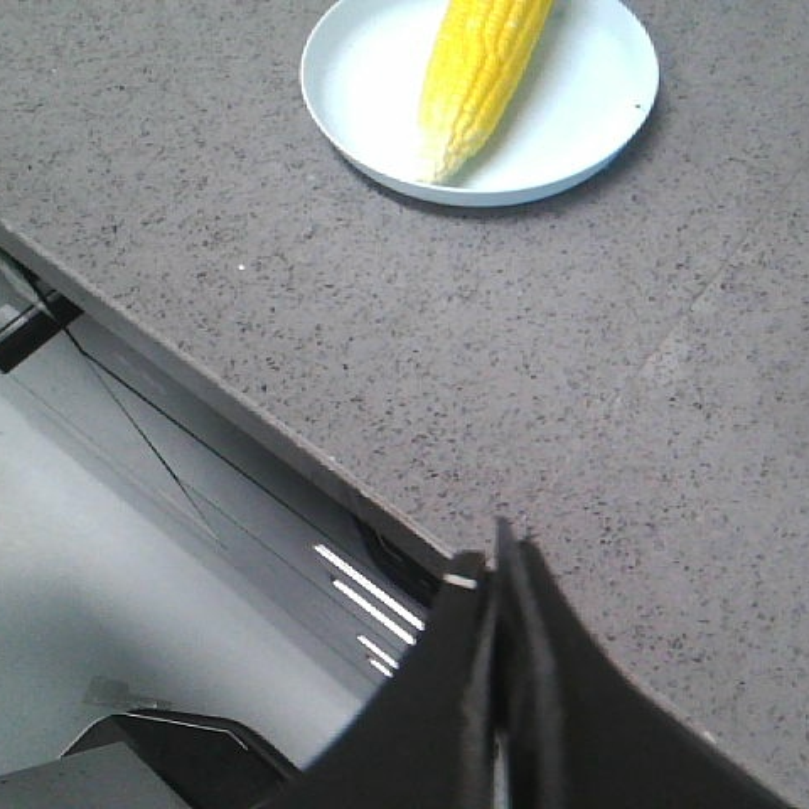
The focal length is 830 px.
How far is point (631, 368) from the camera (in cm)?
35.8
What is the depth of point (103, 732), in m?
1.067
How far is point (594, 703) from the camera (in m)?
0.076
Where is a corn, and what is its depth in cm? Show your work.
Position in the image: (477, 69)
Edge pixels: (426, 64), (511, 99)
Span in pixels = sqrt((511 - 426)^2 + (99 - 64)^2) = 92 px
Real span ≈ 4.4 cm
Depth = focal length * real span / span in pixels = 830 * 4.4 / 92 = 39.7 cm
